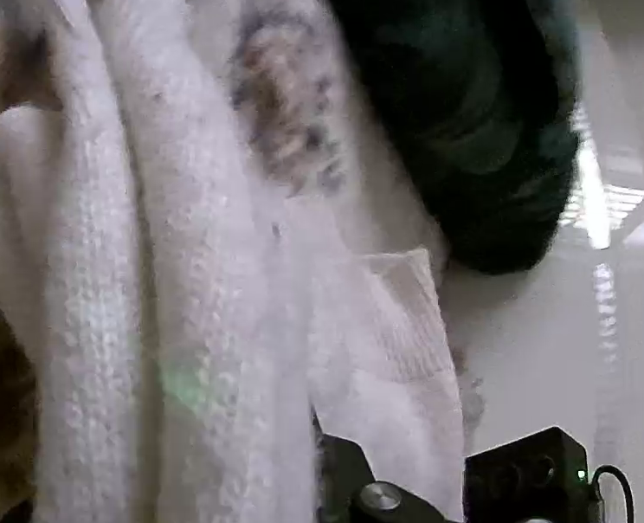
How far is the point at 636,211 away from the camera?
104.5 centimetres

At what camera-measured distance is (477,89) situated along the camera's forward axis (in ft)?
1.804

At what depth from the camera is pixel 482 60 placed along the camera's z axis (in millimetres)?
529

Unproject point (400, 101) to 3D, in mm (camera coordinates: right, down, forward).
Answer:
(90, -172, 558)

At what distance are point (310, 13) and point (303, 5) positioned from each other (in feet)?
0.038

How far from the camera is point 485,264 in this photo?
998mm

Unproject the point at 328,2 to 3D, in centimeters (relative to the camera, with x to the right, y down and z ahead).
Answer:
(1.5, -25.4, 48.0)

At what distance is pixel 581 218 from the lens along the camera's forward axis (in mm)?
1061

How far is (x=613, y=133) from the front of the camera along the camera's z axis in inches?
44.83

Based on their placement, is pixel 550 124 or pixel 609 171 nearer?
pixel 550 124

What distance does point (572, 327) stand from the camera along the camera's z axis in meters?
0.968

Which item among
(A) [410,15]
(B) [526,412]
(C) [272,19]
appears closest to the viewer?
(C) [272,19]

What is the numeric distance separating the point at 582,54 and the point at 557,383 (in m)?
0.893

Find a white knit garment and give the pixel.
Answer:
[162, 326]

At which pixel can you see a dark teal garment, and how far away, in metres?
(439, 14), 0.495 metres

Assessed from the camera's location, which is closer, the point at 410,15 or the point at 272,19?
the point at 272,19

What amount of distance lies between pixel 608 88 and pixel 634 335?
0.653m

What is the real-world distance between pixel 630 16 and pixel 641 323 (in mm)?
966

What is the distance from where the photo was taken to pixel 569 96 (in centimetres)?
56.2
